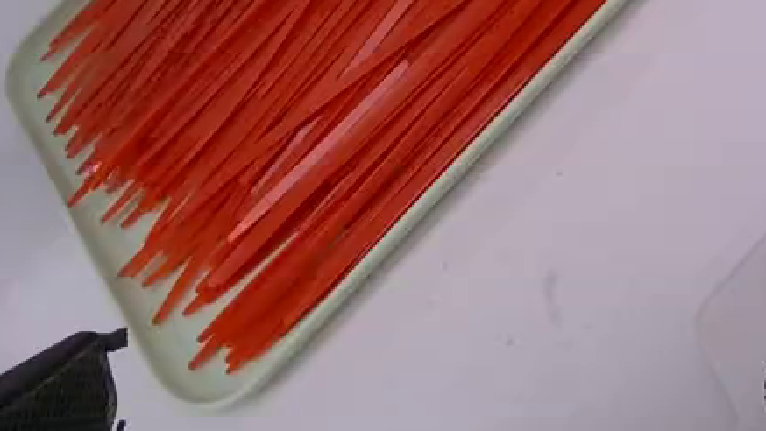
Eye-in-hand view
### How far forward, along the gripper's axis, is the tray at 169,344 from the tips of the jaws? In centimetres, please.
14.2 cm

### Which side of the fingers is the tray at 169,344 on, and how far over? In centimetres, please.
Left by 11.4 cm

